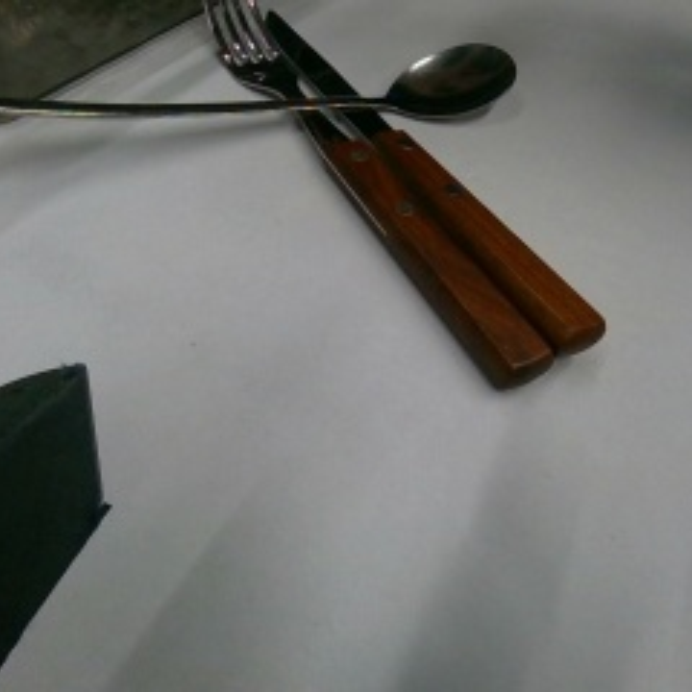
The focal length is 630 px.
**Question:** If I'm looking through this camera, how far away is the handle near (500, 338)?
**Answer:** 15.4 centimetres

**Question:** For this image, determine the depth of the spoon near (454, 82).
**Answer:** 23.0 centimetres

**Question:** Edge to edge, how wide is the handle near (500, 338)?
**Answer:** 1.5 centimetres

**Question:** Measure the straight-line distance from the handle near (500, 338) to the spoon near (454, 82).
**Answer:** 12.2 centimetres

